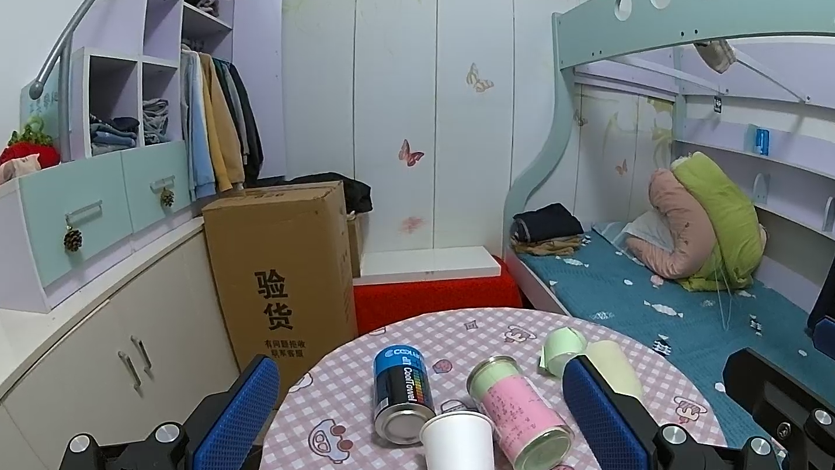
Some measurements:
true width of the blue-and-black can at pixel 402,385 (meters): 0.06
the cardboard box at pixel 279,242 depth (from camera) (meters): 1.04
